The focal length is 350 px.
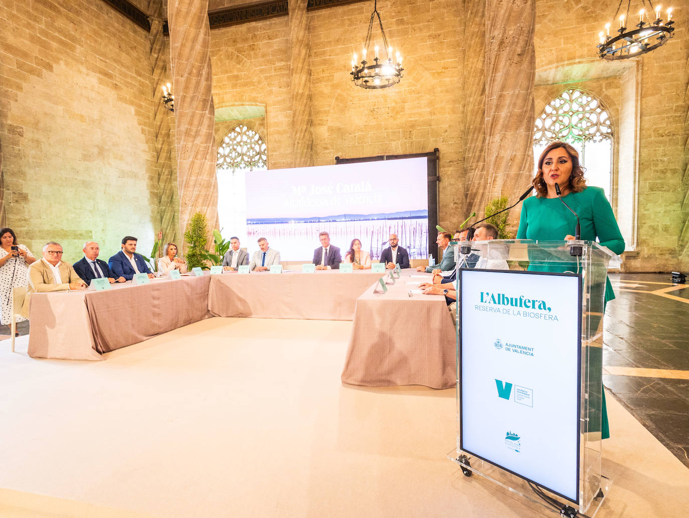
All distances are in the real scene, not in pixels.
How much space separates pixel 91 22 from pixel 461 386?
1227 cm

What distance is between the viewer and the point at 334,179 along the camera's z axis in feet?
26.7

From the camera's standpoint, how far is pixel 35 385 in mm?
2832

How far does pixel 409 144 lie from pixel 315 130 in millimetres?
2835

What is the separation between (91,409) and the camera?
2.39 m

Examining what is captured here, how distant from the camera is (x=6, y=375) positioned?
304 centimetres

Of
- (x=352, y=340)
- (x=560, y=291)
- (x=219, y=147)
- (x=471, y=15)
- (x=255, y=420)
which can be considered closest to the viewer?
(x=560, y=291)

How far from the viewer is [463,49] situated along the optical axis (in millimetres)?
9461

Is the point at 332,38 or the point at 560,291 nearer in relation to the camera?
the point at 560,291

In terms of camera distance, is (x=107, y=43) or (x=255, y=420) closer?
(x=255, y=420)

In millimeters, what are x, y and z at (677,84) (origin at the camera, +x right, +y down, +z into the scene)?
(8488, -4432, 8969)

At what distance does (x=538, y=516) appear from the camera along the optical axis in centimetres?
137

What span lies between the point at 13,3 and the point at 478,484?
1126 centimetres

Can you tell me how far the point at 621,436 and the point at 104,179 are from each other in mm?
11256

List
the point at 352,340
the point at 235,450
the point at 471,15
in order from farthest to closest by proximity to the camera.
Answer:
1. the point at 471,15
2. the point at 352,340
3. the point at 235,450

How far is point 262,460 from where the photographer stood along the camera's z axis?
176 centimetres

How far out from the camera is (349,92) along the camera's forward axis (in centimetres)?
1025

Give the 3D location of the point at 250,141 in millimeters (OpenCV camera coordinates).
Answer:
(-3212, -4030, 12094)

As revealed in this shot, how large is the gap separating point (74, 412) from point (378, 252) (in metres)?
6.59

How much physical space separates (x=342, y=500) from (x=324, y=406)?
0.88 meters

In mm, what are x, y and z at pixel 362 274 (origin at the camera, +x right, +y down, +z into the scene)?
(236, 200, 4535)

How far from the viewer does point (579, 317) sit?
116 cm

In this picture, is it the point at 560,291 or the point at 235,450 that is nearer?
the point at 560,291
